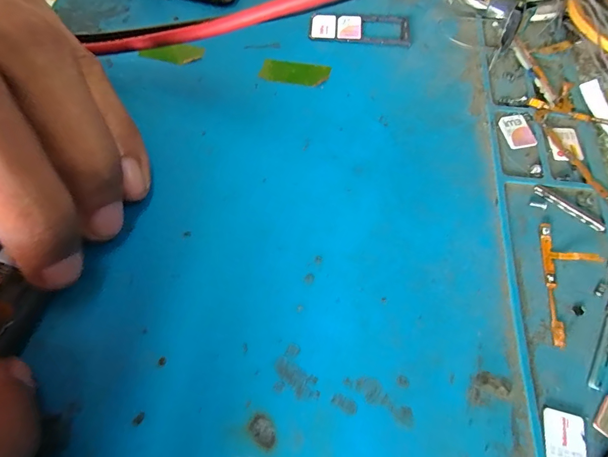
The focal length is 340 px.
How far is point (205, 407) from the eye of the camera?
0.257 feet

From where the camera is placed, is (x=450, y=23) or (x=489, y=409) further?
(x=450, y=23)

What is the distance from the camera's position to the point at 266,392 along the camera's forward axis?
0.080 meters

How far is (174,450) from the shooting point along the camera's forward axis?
0.075 metres

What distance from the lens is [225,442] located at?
0.076m

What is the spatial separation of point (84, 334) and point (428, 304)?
0.088m

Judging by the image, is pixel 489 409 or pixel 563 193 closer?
pixel 489 409

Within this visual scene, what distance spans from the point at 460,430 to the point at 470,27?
0.137 m

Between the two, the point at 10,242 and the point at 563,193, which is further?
the point at 563,193

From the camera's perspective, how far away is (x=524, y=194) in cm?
10.1

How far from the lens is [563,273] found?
9.1cm

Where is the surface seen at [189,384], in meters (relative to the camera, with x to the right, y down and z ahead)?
(-0.027, 0.037, 0.080)

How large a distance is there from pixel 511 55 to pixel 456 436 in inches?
4.96

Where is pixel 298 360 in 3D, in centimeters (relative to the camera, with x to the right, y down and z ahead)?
(-0.1, 3.2, 8.3)

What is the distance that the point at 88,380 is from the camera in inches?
3.15

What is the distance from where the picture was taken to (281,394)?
0.080 meters

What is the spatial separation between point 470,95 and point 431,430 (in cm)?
10.4

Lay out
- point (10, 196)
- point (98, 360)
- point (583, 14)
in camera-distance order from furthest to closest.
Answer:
point (583, 14) → point (98, 360) → point (10, 196)

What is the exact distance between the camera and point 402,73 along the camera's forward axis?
0.121m

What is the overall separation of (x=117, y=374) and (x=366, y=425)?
0.197 feet

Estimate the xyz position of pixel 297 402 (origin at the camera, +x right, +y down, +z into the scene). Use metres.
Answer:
(-0.002, 0.041, 0.079)

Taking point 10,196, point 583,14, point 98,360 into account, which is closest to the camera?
point 10,196
